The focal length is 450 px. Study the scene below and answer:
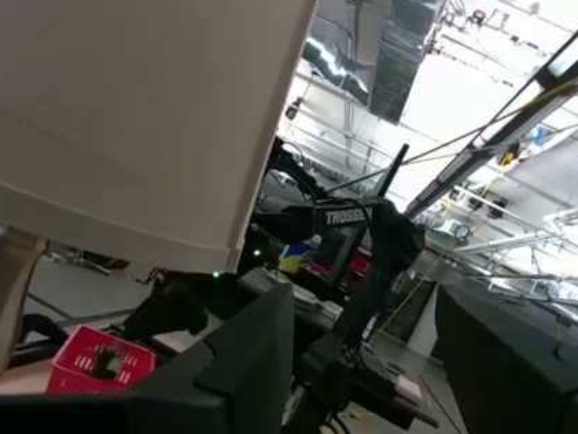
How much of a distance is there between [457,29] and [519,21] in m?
0.486

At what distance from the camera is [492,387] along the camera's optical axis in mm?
74

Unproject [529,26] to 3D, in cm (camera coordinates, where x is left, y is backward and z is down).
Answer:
(-158.3, -281.1, -125.7)

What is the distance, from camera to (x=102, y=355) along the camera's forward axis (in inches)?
24.96

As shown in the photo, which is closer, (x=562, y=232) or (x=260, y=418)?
(x=260, y=418)

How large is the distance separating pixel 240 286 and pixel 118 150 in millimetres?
1051

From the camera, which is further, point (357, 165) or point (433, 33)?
point (357, 165)

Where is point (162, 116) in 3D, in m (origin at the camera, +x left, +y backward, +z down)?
(0.062, -0.226, -0.050)

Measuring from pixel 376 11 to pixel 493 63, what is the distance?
3.276 feet

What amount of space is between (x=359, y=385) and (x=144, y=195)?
1084mm

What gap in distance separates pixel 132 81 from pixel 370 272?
23.88 inches

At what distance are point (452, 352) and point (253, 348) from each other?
4.4 cm

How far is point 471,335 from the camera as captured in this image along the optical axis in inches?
3.22

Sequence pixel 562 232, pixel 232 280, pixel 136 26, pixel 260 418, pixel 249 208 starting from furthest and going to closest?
1. pixel 562 232
2. pixel 232 280
3. pixel 249 208
4. pixel 136 26
5. pixel 260 418

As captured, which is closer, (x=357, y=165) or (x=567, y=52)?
(x=567, y=52)

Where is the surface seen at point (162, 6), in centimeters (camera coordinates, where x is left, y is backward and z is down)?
(5.9, -21.4, -9.9)

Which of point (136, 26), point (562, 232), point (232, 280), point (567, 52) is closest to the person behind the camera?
point (136, 26)

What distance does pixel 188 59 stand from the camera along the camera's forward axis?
0.746 feet

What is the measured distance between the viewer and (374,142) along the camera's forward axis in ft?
16.671

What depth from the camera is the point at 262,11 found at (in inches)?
9.86

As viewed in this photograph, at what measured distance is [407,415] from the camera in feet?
3.795

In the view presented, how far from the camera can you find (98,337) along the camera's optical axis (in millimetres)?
650

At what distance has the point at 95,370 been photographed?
0.601 metres
